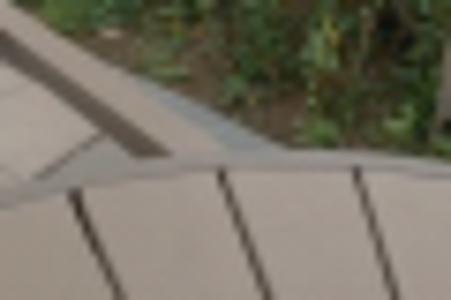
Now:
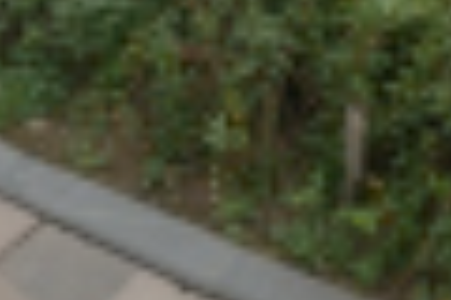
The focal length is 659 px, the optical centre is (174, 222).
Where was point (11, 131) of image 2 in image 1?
[83, 37]
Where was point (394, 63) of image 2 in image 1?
out of view
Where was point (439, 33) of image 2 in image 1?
out of view
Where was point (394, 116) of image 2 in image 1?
out of view
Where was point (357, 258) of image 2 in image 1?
hidden
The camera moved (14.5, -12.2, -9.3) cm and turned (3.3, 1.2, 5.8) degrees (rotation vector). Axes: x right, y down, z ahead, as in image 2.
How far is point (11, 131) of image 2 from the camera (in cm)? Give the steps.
In image 1: (83, 37)
Lens distortion: too large to triangulate
Depth ≈ 201.5 cm
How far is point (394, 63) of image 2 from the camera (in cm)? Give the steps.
In image 1: out of view, so can't triangulate
Depth ≈ 142.1 cm
